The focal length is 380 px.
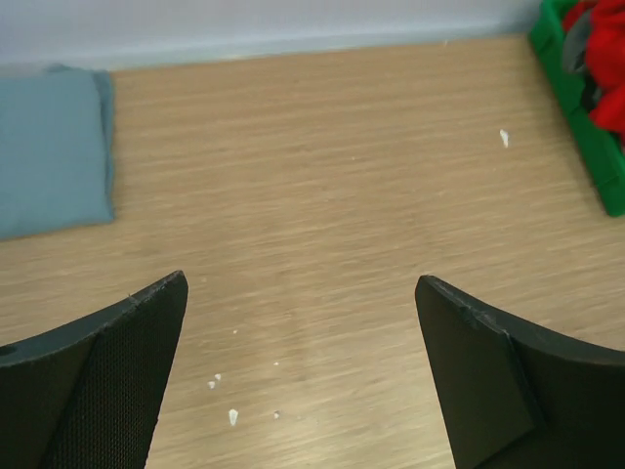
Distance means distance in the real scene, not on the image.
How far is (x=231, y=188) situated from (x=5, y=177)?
253mm

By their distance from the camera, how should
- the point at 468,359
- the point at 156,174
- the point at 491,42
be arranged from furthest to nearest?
the point at 491,42 → the point at 156,174 → the point at 468,359

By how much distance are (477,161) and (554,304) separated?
0.726ft

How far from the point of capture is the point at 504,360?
0.282ft

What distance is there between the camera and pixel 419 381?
17.64 inches

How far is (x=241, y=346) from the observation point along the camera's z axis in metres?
0.435

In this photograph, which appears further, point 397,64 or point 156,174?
point 397,64

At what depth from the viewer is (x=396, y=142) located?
0.551 meters

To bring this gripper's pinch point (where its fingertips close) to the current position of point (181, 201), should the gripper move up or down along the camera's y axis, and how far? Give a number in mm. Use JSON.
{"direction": "up", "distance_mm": 62}

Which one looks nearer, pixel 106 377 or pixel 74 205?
pixel 106 377

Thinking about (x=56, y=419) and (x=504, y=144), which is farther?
(x=504, y=144)

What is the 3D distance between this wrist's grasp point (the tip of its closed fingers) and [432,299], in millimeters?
48

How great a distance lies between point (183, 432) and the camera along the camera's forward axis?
40.0cm

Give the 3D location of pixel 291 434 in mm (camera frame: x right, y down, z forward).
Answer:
(-24, 214, 413)

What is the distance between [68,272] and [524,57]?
75.3cm

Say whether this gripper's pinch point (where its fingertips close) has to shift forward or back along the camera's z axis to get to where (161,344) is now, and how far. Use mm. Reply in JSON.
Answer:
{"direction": "back", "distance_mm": 26}

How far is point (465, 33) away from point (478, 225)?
1.137 feet

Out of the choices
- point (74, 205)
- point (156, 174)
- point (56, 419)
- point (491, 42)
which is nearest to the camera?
point (56, 419)

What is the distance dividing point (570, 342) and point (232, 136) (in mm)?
494

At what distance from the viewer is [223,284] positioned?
45.5 centimetres

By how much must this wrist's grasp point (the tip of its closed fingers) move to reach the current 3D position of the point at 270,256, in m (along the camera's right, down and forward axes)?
(-0.049, 0.006, 0.324)

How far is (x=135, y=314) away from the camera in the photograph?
0.104 m

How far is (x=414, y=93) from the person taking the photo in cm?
58.5

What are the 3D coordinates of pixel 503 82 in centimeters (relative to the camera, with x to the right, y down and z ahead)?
(30.8, -24.9, 61.5)

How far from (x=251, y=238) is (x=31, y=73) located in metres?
0.385

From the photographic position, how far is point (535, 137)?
0.587 meters

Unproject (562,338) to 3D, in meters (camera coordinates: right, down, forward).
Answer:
(0.057, 0.023, 0.086)
